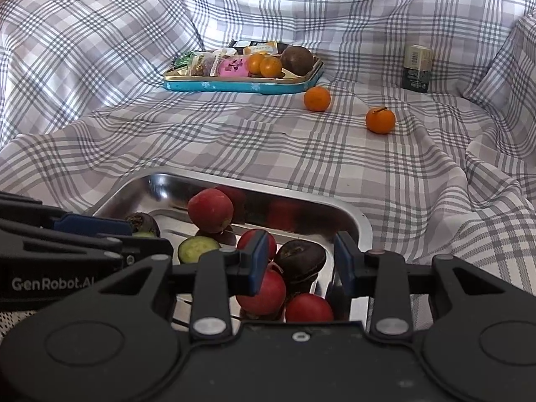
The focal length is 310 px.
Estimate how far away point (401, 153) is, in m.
0.374
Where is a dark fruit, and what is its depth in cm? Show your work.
Position in the image: (299, 260)
Opposite edges: (281, 269), (322, 246)
Apparent size = sqrt((322 - 281)^2 + (269 - 246)^2) = 47 px
Actual size: about 3.7 cm
Distance from the camera = focal length * actual size / apparent size = 310 * 3.7 / 47 = 24.4 cm
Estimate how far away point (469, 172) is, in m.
0.305
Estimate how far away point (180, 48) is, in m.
0.662
